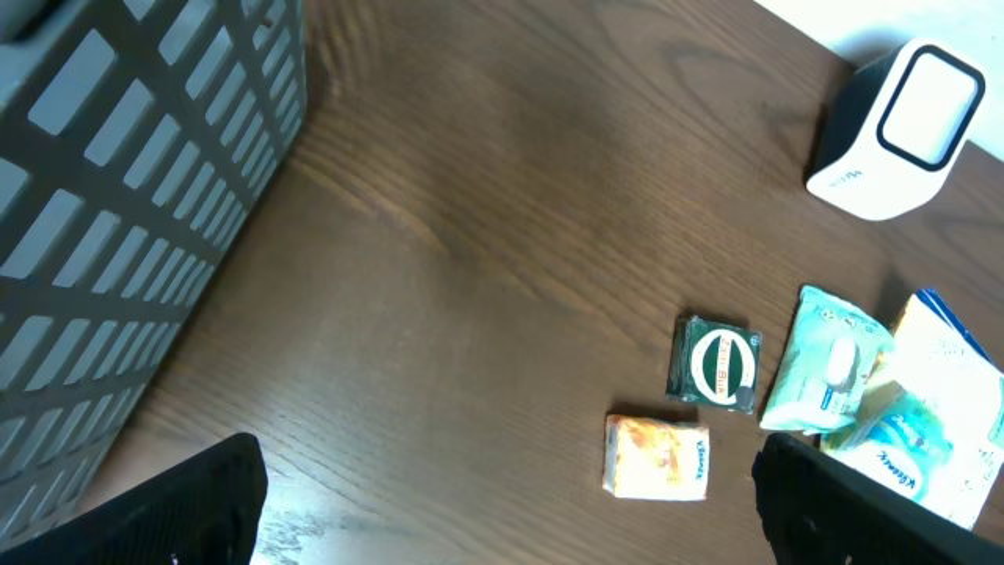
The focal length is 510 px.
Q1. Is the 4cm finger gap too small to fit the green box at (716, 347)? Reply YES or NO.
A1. YES.

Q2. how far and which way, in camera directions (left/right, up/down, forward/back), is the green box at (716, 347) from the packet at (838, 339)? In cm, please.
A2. left by 10.3, down by 0.4 and back by 1.3

